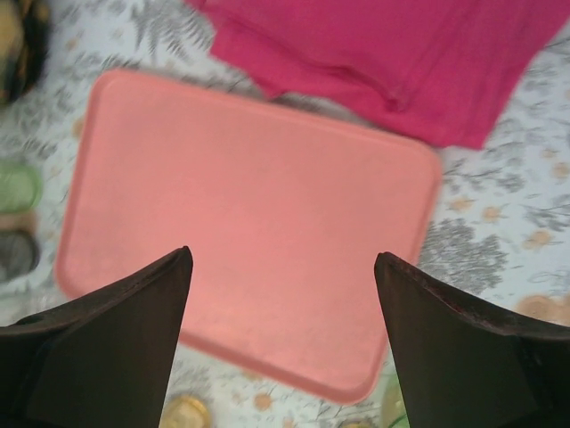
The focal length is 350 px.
Sliding the magenta cloth located at (430,69) over to the salmon-pink tray located at (286,200) would move it in the image in this vertical direction: down.
To get the plaid cloth located at (24,18) to the position of the salmon-pink tray located at (286,200), move it in camera terms 0.274 m right, 0.191 m down and 0.007 m back.
compared to the magenta cloth located at (430,69), the salmon-pink tray located at (286,200) is more to the left in this shot.
